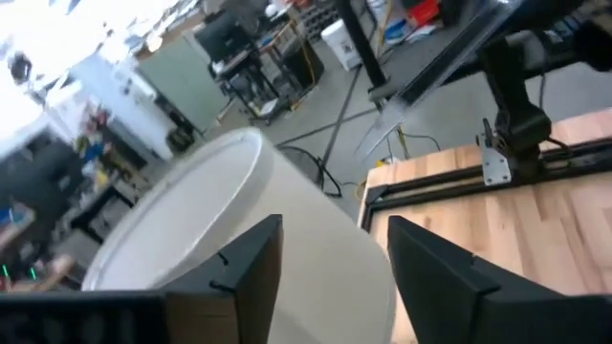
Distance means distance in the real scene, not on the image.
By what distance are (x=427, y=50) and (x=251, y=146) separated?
0.948m

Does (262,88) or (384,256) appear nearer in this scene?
(384,256)

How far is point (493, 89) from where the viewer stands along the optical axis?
554 mm

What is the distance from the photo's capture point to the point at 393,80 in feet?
3.323

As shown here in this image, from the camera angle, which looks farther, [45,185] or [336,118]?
[336,118]

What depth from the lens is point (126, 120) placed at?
5353 mm

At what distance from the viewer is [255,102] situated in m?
4.881

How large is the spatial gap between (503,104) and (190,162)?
54.6cm

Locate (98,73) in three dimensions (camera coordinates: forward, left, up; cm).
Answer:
(492.3, 338.6, 163.7)

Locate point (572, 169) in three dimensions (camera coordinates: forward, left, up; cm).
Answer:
(59.3, -51.1, 1.0)

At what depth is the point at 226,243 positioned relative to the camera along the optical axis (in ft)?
0.669

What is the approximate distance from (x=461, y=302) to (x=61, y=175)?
3.451 metres

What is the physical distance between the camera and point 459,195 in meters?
0.719

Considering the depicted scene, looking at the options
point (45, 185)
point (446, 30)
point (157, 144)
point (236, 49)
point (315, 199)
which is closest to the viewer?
point (315, 199)

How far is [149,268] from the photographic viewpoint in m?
0.308

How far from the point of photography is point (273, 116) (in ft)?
15.681

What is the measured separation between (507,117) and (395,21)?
2.650 feet

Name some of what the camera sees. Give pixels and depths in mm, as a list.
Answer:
- lampshade (192, 220): 355 mm
